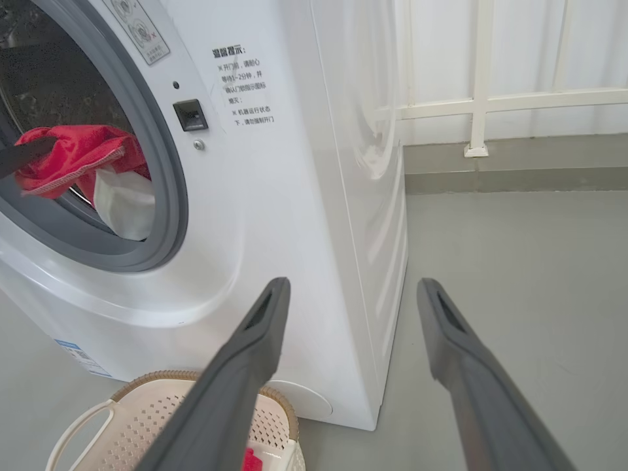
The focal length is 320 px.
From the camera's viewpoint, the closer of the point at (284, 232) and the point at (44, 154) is the point at (284, 232).
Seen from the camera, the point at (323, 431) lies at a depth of 47 cm.
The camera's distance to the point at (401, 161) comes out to 56 cm.
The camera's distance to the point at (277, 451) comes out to 42 cm.
